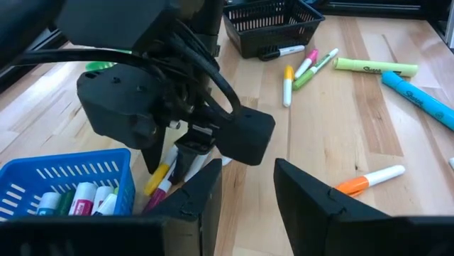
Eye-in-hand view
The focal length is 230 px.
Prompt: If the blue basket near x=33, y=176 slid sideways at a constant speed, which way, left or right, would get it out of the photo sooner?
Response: Left.

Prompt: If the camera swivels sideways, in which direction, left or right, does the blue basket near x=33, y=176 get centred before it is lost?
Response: Left.

